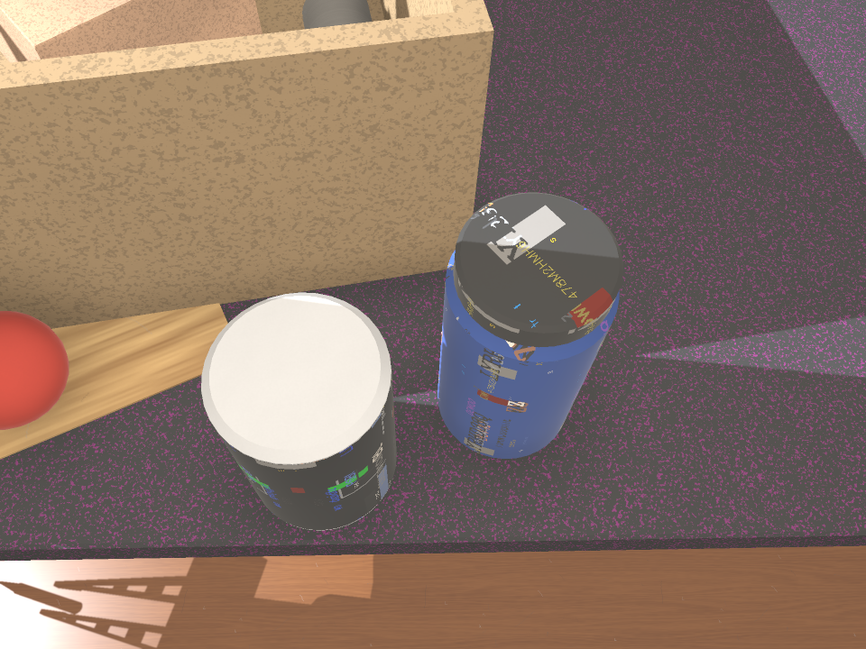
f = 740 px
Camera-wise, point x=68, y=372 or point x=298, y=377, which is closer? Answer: Point x=298, y=377.
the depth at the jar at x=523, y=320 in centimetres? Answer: Approx. 26.7 centimetres.
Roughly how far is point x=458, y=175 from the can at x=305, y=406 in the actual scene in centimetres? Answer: Approx. 15.1 centimetres.
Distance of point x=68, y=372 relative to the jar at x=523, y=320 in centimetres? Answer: Approx. 25.0 centimetres.
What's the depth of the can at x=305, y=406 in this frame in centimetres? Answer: Approx. 28.0 centimetres.
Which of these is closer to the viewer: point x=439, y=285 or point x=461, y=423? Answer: Point x=461, y=423.
